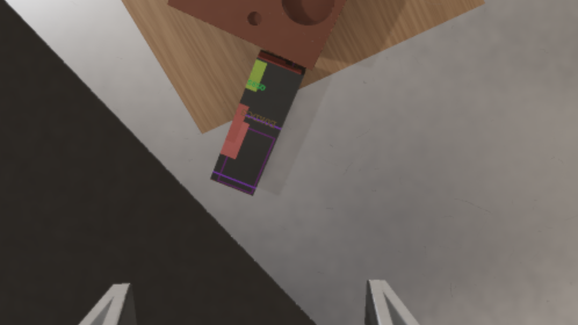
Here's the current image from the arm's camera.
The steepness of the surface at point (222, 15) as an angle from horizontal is 0°.
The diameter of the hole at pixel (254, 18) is 1.1 cm.
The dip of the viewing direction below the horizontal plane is 63°.
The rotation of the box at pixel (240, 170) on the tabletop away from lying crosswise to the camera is 69°.
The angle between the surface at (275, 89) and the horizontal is 0°.
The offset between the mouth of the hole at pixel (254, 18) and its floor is 0.4 cm.
